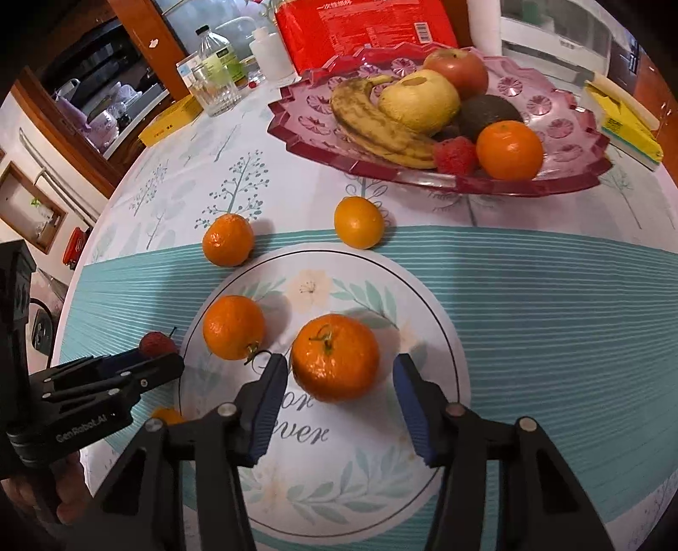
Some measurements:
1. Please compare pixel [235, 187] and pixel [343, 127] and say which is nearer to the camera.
pixel [343, 127]
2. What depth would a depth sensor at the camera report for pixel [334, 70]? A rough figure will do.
around 20 centimetres
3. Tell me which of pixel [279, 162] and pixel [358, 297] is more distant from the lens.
pixel [279, 162]
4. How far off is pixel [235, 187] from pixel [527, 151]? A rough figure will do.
around 26 centimetres
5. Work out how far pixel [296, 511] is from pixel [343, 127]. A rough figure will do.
around 27 centimetres
